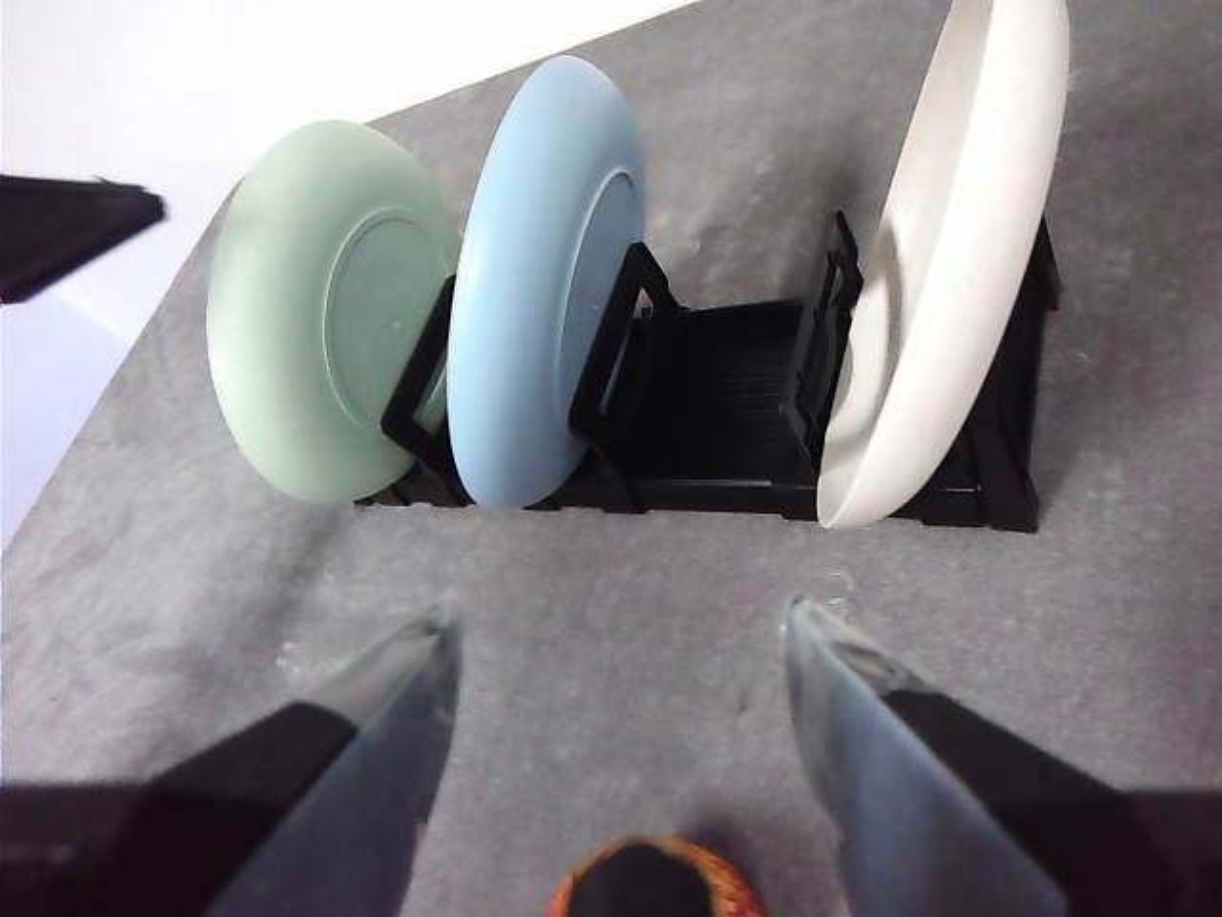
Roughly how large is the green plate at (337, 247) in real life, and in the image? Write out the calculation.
Actual size: about 18.0 cm
Opposite edges: (284, 489), (364, 127)
Apparent size = sqrt((364 - 284)^2 + (489 - 127)^2) = 371 px
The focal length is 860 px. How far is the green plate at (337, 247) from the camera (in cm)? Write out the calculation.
Depth = focal length * actual size / apparent size = 860 * 18.0 / 371 = 41.7 cm
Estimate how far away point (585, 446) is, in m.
0.408
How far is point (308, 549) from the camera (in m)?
0.551
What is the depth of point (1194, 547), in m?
0.295
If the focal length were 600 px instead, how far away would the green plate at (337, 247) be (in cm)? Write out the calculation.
Depth = focal length * actual size / apparent size = 600 * 18.0 / 371 = 29.1 cm
